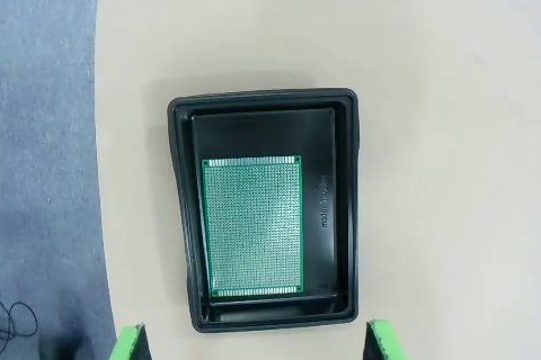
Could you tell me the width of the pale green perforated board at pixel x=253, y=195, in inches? 3.1 in
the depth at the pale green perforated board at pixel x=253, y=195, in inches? 12.8 in
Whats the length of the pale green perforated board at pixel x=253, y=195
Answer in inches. 4.6 in
